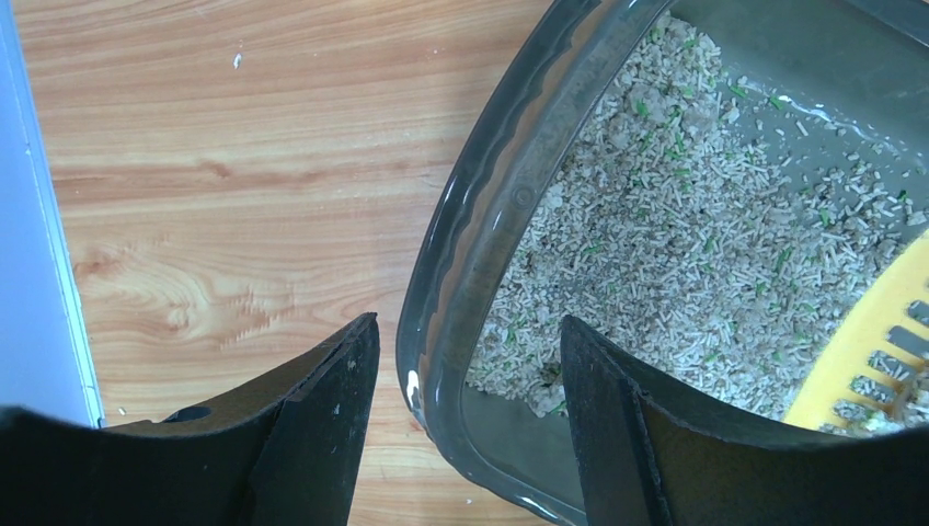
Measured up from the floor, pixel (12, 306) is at 0 mm.
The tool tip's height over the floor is 126 mm.
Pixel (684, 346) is 15 mm above the floor.
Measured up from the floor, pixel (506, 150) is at 107 mm.
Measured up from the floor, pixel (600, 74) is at 109 mm.
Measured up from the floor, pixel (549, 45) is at 101 mm.
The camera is 270 mm above the floor.
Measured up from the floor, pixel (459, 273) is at 110 mm.
